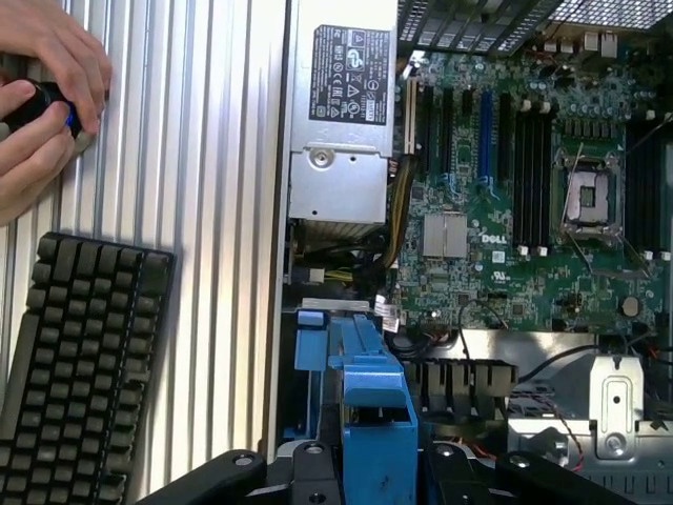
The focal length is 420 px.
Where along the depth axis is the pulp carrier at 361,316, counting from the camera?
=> I can't find the pulp carrier in this picture.
Depth to the black keyboard at 84,369, please.
=> I'd say 0.373 m.
